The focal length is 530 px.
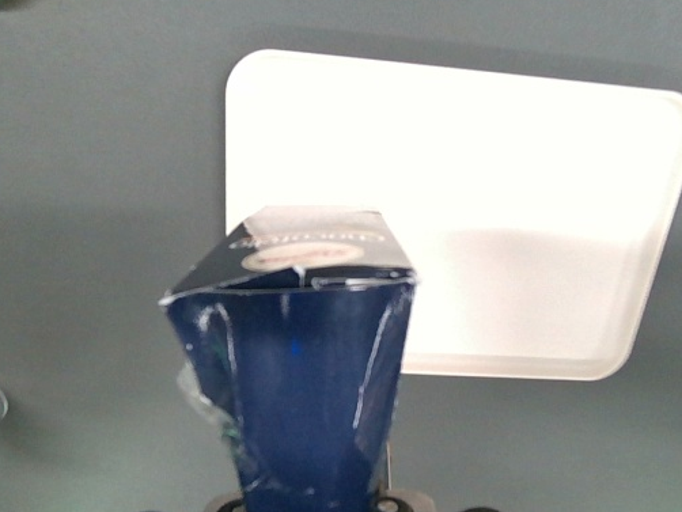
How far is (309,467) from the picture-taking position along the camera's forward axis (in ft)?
0.257

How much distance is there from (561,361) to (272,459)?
0.400 metres

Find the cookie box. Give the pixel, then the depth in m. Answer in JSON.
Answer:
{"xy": [306, 393], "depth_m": 0.075}

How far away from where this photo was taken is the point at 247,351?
0.242 feet

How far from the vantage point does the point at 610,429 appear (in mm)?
444

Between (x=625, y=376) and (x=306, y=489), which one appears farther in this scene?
(x=625, y=376)

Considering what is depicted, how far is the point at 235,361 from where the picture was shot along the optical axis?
0.245 ft

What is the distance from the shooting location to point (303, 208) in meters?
0.310

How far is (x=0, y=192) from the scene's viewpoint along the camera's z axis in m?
0.376

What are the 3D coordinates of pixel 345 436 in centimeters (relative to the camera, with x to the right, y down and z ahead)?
(0.1, 2.7, 7.8)

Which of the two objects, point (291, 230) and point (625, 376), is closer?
point (291, 230)

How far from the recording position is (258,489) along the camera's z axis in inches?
3.16

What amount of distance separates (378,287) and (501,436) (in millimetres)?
420

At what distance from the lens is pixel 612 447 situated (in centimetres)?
45.0

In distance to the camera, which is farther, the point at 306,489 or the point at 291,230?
the point at 291,230

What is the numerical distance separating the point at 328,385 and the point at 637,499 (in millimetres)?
526

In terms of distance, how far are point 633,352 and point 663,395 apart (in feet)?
0.183

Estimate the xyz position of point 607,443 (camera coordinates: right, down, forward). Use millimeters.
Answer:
(238, 167, 448)

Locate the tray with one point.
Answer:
(534, 163)
